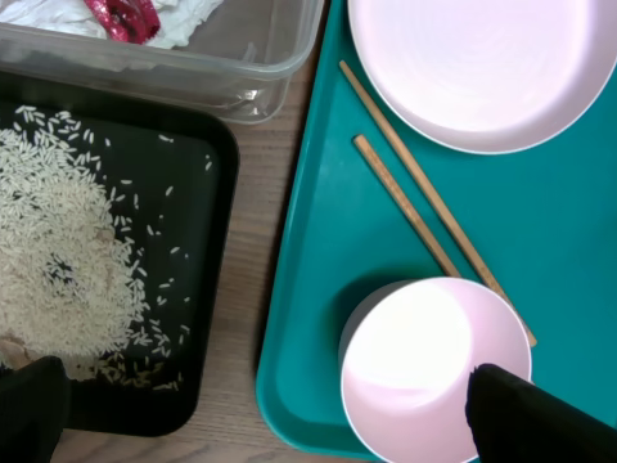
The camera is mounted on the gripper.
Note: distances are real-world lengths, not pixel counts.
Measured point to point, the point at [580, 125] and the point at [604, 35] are 2.3 in apart.
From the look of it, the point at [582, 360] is 13.2 in from the camera.
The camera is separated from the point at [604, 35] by 11.7 in.
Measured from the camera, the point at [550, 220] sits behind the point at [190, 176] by 2.2 in.
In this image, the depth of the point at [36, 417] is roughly 3.1 in.
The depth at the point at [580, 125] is 12.5 in.
